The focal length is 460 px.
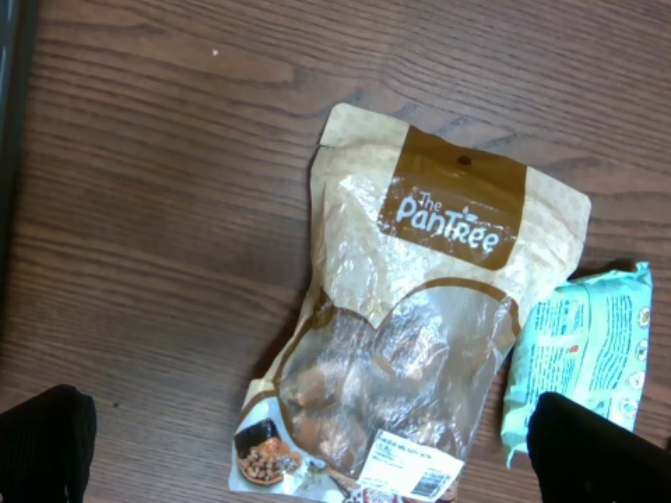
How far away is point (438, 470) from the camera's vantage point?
0.251m

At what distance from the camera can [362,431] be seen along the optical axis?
24.9 centimetres

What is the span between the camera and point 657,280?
0.293 m

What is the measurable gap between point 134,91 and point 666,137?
30.8cm

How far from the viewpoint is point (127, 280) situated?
0.839 feet

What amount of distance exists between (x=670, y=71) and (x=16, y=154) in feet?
1.215

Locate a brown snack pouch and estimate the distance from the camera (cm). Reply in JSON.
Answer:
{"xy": [417, 322], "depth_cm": 24.2}

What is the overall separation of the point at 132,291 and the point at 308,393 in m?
0.117

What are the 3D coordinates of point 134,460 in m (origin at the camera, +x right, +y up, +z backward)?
(-0.125, -0.130, -0.273)

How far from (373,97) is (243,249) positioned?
113 millimetres

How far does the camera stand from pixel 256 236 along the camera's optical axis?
26.0 cm

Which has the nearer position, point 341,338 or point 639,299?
point 341,338

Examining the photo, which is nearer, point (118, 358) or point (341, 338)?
point (341, 338)

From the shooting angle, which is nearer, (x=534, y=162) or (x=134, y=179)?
(x=134, y=179)

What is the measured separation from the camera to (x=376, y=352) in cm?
24.3

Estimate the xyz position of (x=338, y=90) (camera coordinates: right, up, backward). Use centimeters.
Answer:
(0.2, 9.0, -25.3)

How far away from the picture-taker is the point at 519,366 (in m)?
0.272

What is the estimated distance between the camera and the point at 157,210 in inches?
9.91
